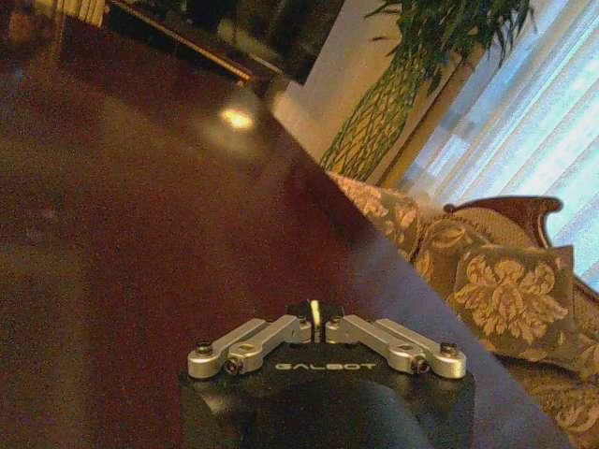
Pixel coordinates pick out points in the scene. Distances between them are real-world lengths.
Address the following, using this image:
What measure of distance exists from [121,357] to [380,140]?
192.5cm

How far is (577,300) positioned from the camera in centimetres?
109.5

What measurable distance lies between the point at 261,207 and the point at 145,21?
2303 mm

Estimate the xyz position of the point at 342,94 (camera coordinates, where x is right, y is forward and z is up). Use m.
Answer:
(0.338, 2.678, 0.984)

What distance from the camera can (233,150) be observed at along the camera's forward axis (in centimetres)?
42.7

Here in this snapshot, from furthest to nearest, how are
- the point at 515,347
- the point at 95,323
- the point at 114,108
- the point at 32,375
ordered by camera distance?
the point at 515,347 → the point at 114,108 → the point at 95,323 → the point at 32,375

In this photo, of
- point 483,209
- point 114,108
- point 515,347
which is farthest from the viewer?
point 483,209

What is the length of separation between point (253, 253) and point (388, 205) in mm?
1141

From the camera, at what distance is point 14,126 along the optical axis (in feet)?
0.86

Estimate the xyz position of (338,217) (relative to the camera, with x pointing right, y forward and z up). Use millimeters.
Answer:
(47, 405, 11)

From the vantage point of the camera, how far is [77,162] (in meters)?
0.26

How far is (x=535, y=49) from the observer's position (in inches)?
80.22

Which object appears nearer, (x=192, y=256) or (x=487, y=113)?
(x=192, y=256)

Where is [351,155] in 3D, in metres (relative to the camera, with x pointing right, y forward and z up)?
(0.328, 2.166, 0.427)

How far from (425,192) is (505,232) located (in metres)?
1.15

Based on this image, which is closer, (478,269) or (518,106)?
(478,269)

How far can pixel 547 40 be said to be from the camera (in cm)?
199.4

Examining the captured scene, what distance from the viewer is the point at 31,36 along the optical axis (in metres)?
0.43

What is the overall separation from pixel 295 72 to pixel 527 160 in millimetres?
1420

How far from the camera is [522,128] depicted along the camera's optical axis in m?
2.03

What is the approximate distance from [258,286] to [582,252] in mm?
2057

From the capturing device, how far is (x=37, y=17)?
0.51 meters

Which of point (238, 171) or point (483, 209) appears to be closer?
point (238, 171)
